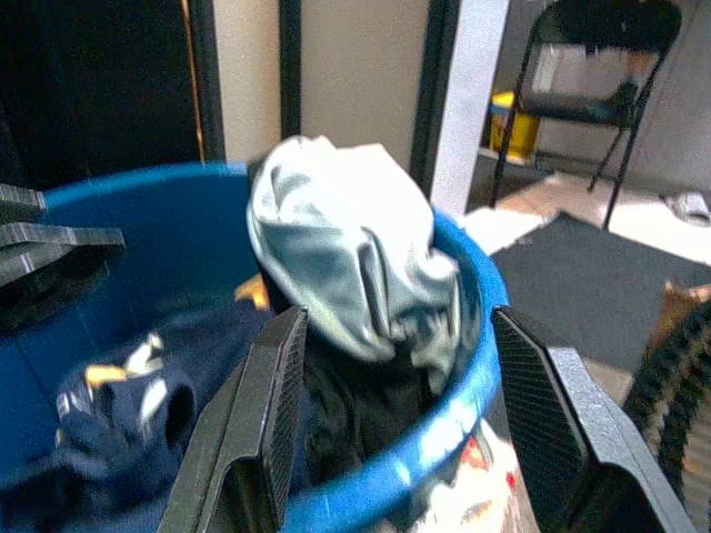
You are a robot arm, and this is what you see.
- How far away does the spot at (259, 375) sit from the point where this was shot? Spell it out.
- eight centimetres
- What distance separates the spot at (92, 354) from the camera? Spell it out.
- thirty-four centimetres
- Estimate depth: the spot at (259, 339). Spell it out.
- nine centimetres
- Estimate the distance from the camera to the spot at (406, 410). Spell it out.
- twenty-six centimetres
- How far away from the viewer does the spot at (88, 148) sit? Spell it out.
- thirty-three centimetres
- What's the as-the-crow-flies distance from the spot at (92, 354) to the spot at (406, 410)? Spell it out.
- twenty-four centimetres
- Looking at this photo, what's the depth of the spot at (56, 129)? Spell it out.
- thirty-one centimetres
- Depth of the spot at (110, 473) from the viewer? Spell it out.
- eighteen centimetres
